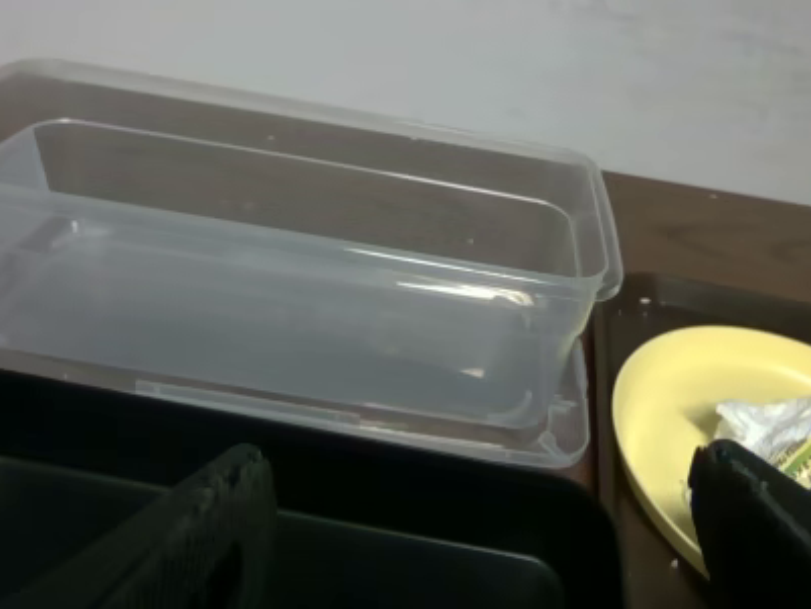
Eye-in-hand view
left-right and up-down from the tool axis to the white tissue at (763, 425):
right 5.6 inches and down 6.0 inches
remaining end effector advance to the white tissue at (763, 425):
7.3 inches
